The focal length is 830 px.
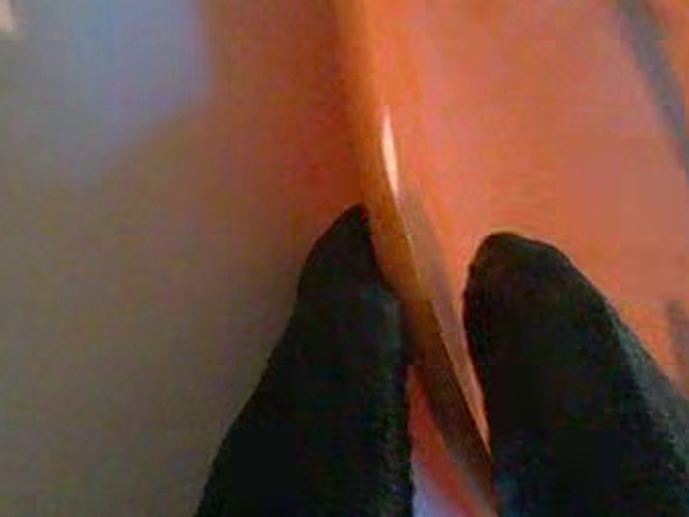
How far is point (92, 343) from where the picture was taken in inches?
3.30

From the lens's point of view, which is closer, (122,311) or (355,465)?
(355,465)

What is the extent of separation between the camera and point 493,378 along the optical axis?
0.265 feet

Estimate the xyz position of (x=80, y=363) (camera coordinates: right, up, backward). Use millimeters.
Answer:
(-26, -11, -83)

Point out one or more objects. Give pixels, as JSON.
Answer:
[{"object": "orange plate", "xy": [566, 120]}]

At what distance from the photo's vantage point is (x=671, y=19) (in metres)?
0.22

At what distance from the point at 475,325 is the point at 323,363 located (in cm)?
1.9

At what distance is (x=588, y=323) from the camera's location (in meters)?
0.08

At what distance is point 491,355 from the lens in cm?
8.2

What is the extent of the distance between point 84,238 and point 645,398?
5.7 centimetres

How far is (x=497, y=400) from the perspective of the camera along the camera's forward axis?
79mm

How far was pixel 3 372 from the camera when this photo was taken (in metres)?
0.08

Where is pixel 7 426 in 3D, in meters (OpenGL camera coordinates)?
(-0.031, -0.016, -0.077)

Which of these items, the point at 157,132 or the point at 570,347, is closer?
the point at 570,347

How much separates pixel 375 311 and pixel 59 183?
0.04 metres

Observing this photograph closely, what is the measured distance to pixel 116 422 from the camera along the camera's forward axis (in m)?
0.08

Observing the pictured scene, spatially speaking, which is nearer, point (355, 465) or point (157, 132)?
point (355, 465)

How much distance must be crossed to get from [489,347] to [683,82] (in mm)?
168
